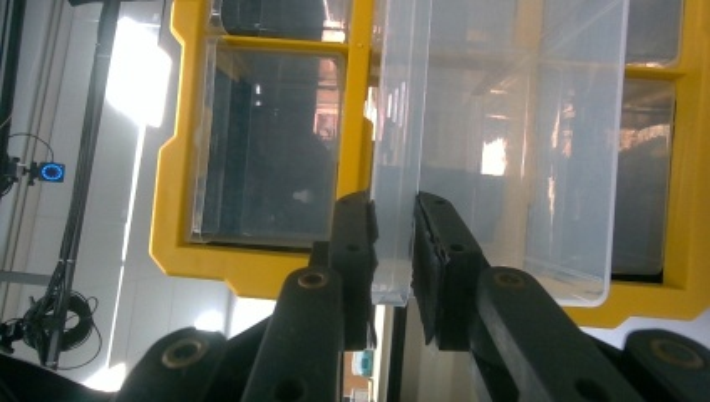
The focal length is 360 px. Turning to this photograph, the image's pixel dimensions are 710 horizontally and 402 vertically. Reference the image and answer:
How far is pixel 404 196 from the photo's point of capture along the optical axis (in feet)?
0.31

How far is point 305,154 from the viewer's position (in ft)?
0.69

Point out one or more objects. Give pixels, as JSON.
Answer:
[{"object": "clear plastic drawer", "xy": [504, 141]}]

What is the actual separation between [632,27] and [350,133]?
7.02 inches

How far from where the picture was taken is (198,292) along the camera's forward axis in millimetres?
2243

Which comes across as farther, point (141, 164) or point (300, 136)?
point (141, 164)

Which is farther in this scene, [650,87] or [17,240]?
[17,240]

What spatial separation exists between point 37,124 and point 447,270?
268.0cm

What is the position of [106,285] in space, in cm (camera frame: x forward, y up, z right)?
(198.8, -46.4, -137.3)

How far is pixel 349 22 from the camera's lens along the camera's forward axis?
8.22 inches

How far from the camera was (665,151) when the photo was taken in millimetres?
210

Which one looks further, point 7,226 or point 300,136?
point 7,226

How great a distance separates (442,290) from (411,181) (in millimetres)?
30

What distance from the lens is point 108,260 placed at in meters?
2.00

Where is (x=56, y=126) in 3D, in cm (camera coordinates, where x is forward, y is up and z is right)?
(201.6, 41.9, -167.5)

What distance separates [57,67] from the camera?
2.05 meters

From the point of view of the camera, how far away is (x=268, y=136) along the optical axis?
0.697 feet

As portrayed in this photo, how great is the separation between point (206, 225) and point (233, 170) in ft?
0.12
